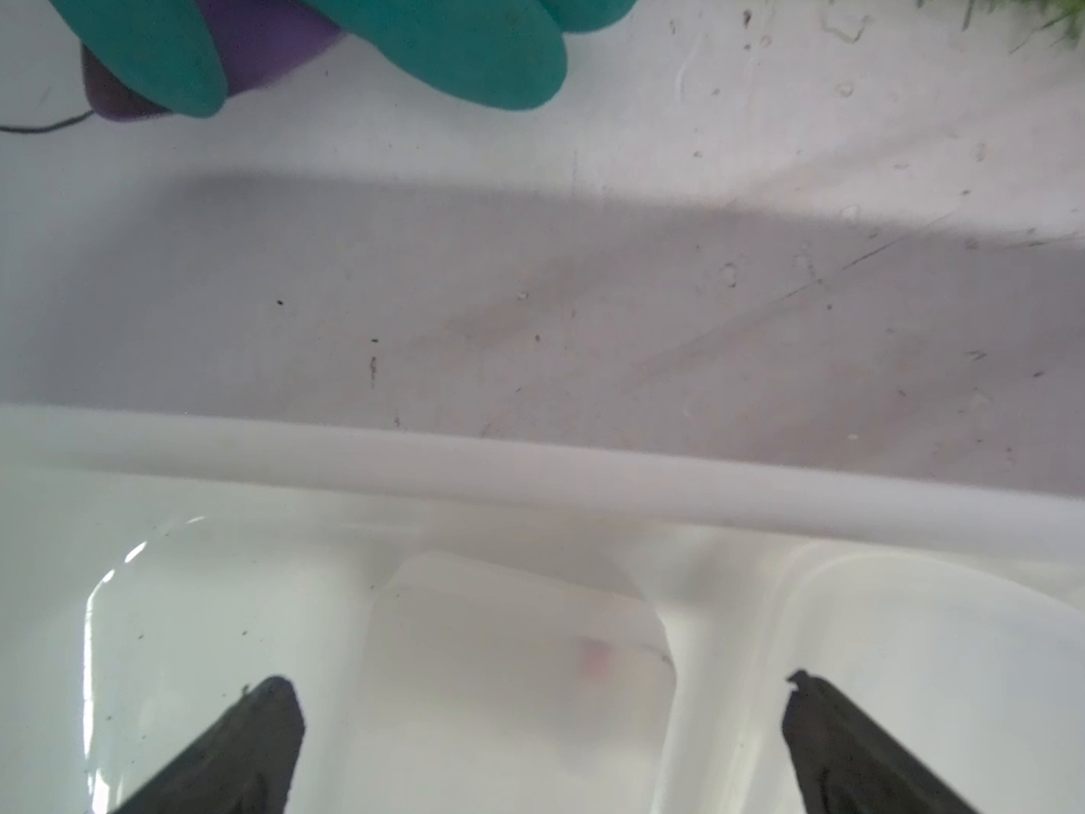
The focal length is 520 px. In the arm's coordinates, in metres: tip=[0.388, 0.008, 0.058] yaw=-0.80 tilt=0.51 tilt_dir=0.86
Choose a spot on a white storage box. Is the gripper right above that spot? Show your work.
White storage box: pixel (535, 624)
Spot straight below the gripper: (560, 627)
Offset right in the image ~ -0.006 m
Offset up in the image ~ 0.001 m
Image right, in the arm's axes = (cos(yaw), sin(yaw)) = (cos(-0.80), sin(-0.80)) = (0.697, -0.717)
Image up, in the arm's axes = (-sin(yaw), cos(yaw)) = (0.717, 0.697)
Move = offset right * image right + offset up * image up = -0.006 * (0.697, -0.717) + 0.001 * (0.717, 0.697) = (-0.003, 0.005) m
Goal = tip + move = (0.388, 0.008) + (-0.003, 0.005) = (0.385, 0.013) m
Length of the move = sqrt((-0.003)**2 + 0.005**2) = 0.006 m
Lined up (within 0.02 m)? 0.006 < 0.02, so yes
